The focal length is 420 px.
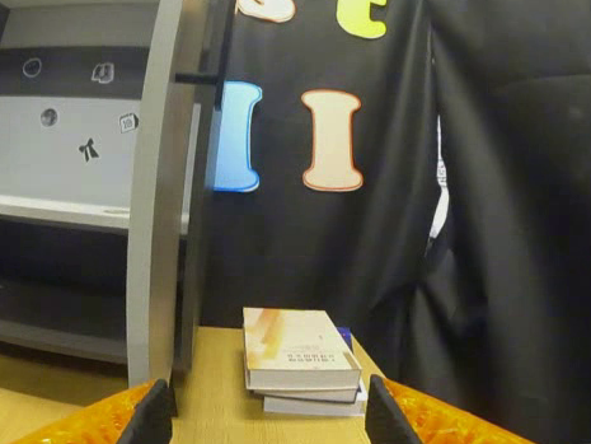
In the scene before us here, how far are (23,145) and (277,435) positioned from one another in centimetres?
78.3

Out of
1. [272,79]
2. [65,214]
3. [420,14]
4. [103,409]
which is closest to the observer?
[103,409]

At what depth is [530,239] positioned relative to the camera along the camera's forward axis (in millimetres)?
761

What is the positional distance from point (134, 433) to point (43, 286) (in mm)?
699

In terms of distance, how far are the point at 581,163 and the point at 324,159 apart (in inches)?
24.59

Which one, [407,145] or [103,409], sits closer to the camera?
[103,409]

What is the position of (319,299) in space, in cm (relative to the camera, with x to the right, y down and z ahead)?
(6.7, 23.7, 107.2)

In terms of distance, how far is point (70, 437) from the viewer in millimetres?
93

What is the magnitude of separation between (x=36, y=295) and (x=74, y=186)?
263 mm

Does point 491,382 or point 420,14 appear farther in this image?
point 420,14

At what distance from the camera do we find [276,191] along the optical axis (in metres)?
0.998

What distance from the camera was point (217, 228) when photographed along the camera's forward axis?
0.967 m

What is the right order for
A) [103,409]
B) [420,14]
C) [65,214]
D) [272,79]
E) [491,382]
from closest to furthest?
[103,409] → [65,214] → [491,382] → [272,79] → [420,14]

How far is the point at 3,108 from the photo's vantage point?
66.2cm

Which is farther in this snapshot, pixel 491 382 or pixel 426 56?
pixel 426 56

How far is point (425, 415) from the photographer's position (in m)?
0.116

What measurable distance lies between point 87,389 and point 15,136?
588mm

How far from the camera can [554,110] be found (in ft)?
2.272

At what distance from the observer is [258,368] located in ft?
1.842

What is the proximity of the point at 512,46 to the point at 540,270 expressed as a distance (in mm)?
589

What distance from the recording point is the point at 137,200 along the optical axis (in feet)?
0.783

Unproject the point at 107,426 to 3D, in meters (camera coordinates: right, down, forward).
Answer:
(-0.059, 0.076, 0.105)

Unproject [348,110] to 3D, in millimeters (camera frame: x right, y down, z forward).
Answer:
(147, -338, 1042)
